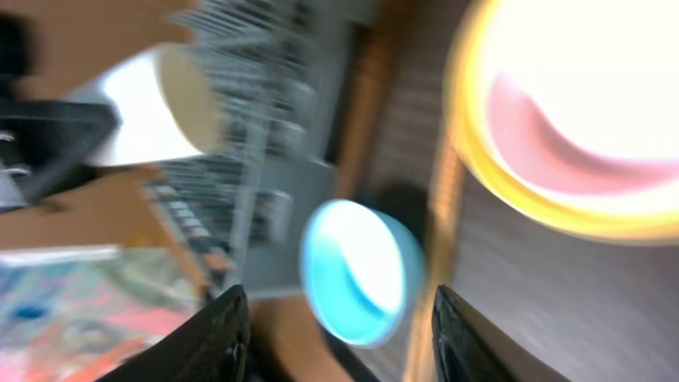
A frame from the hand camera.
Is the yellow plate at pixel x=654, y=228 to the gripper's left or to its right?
Aligning the TCP with the yellow plate at pixel x=654, y=228 requires a shift to the right.
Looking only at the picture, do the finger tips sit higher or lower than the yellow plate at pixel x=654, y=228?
The finger tips are lower in the picture.
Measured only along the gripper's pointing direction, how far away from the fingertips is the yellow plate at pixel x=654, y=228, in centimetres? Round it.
In the pointing direction, the distance still to close between the jaws and the yellow plate at pixel x=654, y=228 is 7 centimeters.
